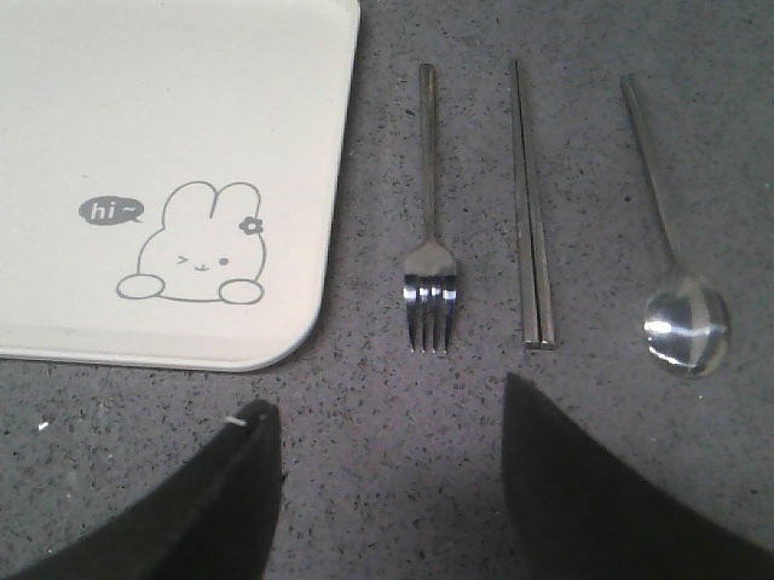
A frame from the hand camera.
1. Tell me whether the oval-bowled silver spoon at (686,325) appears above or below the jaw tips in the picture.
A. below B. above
B. above
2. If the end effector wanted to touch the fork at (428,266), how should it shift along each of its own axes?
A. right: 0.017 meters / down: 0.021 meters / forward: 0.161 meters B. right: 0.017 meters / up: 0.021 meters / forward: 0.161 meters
A. right: 0.017 meters / down: 0.021 meters / forward: 0.161 meters
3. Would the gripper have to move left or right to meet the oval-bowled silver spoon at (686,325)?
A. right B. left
A. right
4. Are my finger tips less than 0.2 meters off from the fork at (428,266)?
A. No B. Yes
B. Yes
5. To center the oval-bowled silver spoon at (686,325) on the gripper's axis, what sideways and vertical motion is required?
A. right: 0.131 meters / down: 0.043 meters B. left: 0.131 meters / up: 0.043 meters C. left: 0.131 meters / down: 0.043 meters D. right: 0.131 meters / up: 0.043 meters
A. right: 0.131 meters / down: 0.043 meters
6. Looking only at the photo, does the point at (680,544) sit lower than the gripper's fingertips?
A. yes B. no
A. yes
